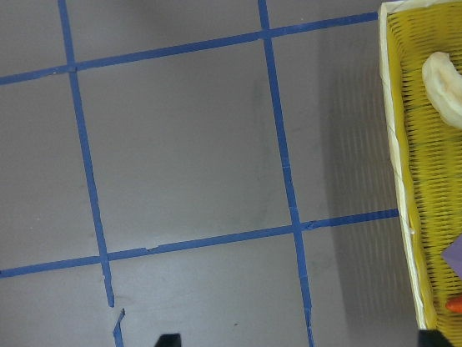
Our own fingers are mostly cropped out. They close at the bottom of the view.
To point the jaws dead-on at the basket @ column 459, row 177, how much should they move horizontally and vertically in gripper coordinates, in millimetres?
Right: 213 millimetres, up: 55 millimetres.
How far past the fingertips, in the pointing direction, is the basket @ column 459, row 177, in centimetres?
31.3 centimetres.
